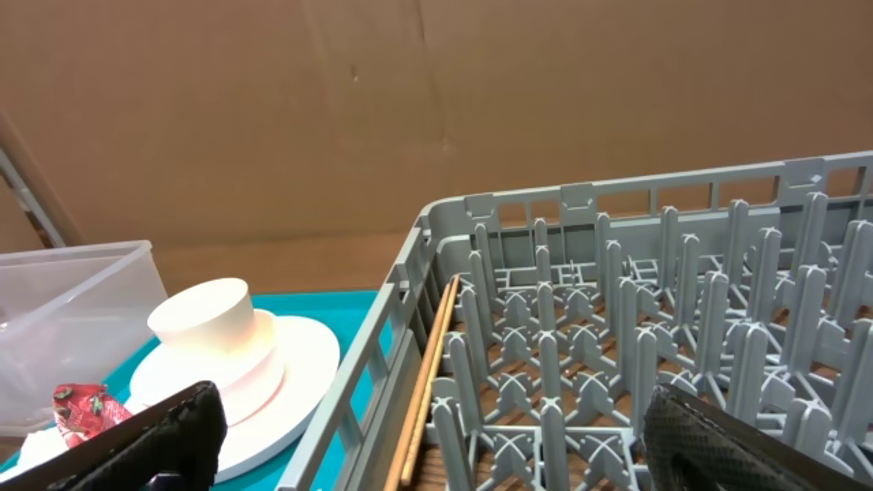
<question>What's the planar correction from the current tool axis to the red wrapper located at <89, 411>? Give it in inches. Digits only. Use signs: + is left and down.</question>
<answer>10.4, 7.3</answer>
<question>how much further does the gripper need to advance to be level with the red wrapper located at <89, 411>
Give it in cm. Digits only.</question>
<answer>17.8</answer>
